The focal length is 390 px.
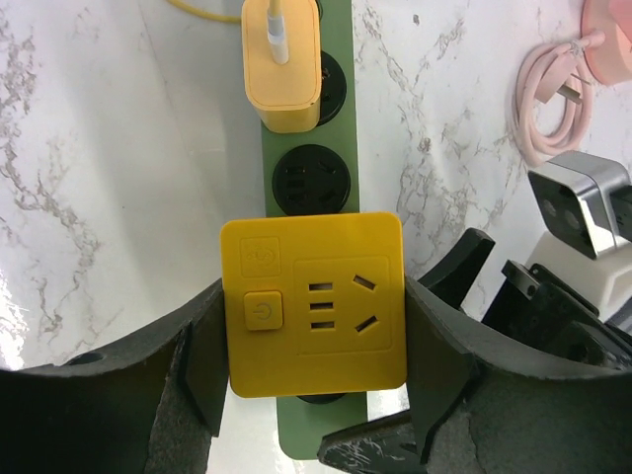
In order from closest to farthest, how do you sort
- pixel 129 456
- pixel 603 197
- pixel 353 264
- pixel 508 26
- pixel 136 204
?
pixel 129 456 < pixel 353 264 < pixel 603 197 < pixel 136 204 < pixel 508 26

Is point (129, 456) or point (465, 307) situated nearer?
point (129, 456)

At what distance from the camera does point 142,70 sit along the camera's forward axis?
0.183 meters

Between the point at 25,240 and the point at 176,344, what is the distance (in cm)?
12.9

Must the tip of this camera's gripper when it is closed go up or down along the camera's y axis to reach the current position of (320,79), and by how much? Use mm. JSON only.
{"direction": "up", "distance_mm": 74}

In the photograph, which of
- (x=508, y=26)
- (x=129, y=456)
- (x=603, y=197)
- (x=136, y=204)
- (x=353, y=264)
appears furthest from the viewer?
(x=508, y=26)

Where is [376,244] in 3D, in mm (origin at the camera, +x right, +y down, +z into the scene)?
(17, 2, 121)

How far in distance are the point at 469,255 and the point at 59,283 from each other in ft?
0.694

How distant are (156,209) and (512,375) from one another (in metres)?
0.177

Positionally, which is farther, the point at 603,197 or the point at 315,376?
the point at 603,197

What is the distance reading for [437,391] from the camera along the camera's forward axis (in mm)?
98

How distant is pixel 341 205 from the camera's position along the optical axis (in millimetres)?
175

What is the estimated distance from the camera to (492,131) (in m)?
0.308

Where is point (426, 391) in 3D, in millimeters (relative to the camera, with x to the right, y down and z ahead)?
(30, 43, 109)

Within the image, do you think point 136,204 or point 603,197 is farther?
point 136,204

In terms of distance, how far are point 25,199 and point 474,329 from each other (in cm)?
18.5

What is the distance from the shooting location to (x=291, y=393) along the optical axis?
0.407 feet

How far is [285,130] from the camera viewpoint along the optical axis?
0.169 metres

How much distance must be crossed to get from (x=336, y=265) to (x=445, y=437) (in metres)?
0.055

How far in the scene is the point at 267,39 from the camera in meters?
0.131

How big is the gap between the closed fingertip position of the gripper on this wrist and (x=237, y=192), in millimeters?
88

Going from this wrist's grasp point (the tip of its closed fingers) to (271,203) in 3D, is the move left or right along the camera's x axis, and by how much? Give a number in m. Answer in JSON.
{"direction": "left", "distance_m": 0.022}

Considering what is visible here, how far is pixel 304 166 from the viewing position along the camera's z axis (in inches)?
6.83

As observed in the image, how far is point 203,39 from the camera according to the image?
0.640 ft

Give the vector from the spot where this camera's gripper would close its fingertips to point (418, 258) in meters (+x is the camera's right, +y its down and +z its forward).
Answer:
(0.072, -0.004, 0.133)

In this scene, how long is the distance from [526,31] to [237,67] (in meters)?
0.255

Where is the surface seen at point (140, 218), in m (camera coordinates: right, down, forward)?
(-0.089, -0.010, 0.189)
